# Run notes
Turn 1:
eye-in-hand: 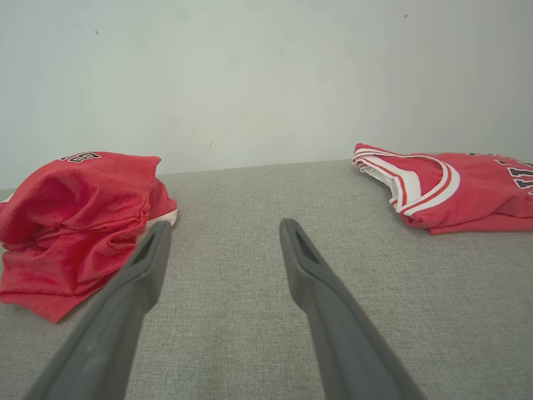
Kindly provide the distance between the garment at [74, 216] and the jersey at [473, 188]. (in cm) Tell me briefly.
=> That's roughly 35.9 cm.
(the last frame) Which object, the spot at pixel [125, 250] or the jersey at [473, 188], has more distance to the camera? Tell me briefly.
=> The jersey at [473, 188] is farther.
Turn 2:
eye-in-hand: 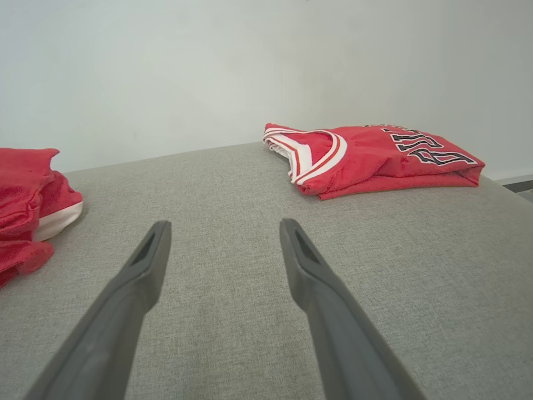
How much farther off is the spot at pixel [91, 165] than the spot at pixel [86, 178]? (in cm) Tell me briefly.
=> Depth difference is 21.6 cm.
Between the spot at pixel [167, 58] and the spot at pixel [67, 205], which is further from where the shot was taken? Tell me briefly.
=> Probably the spot at pixel [167, 58].
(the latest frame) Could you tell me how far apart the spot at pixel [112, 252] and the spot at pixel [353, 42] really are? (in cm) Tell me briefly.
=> 59.1 cm
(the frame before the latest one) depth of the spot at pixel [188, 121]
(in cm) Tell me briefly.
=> 58.7 cm.
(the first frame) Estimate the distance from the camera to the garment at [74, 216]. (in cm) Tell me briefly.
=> Somewhere near 19.9 cm.
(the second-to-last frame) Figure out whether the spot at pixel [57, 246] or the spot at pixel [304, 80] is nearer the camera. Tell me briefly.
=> The spot at pixel [57, 246] is nearer.
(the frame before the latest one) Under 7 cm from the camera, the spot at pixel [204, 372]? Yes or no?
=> No.
